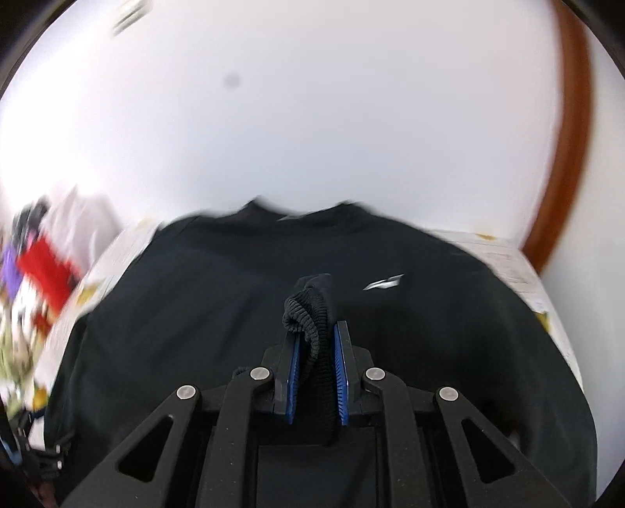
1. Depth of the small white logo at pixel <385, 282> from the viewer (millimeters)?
About 294 millimeters
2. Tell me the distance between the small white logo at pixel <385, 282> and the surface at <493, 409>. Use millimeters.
About 203 millimeters
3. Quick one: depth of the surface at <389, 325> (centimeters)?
About 24.6 centimeters
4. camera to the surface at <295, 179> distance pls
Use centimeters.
About 41.0 centimeters
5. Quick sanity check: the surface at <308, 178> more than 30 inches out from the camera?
No
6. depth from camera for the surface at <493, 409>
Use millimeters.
About 156 millimeters
